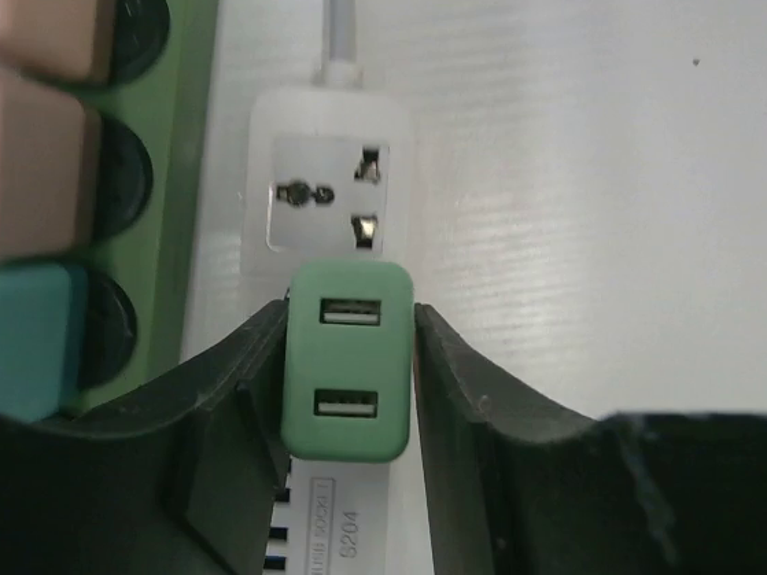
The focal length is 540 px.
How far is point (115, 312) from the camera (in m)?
0.157
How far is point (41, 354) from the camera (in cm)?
12.9
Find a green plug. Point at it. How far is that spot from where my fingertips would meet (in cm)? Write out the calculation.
Where the fingertips would meet: pixel (355, 309), depth ≈ 15.0 cm
Green plug: pixel (346, 383), depth ≈ 11.2 cm
Forward = object depth − fingertip depth = 11.2 − 15.0 = -3.8 cm
Right of the fingertips ≈ -0.1 cm
Down from the fingertips ≈ 1.1 cm
Total distance = √(forward² + right² + down²) = √((-3.8)² + (-0.1)² + 1.1²) = 4.0 cm
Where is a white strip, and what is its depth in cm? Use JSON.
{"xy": [395, 179], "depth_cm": 15.8}
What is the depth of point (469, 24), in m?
0.184
